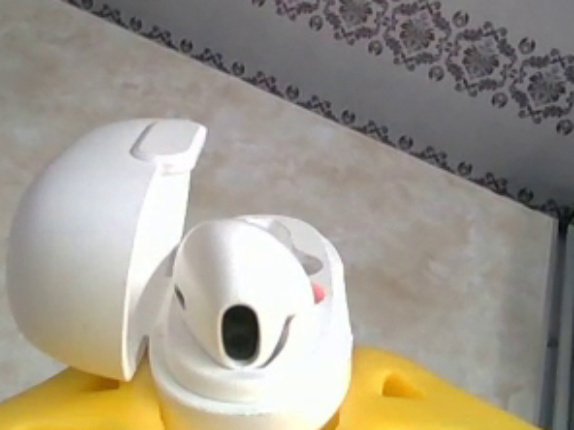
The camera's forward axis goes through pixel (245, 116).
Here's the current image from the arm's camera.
Provide the 3D position vector of the lid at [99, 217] in the camera's frame, axes x right, y down, z forward, in cm. (-1.4, 0.9, 7.2)
